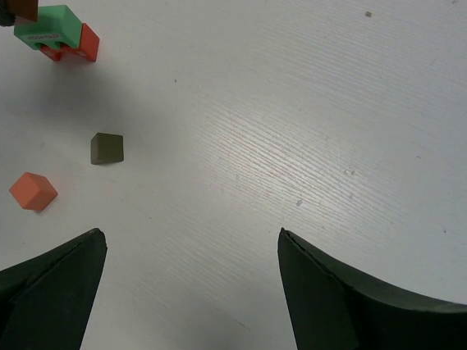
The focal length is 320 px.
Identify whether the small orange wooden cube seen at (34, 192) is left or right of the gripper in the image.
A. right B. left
B.

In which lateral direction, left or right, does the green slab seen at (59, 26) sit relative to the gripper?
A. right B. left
B.

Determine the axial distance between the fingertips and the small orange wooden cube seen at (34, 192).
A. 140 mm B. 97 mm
A.

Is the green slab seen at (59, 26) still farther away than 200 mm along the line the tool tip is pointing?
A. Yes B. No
A.

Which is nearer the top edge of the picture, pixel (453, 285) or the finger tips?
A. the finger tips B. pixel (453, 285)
A.

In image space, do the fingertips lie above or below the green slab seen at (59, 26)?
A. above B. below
B.

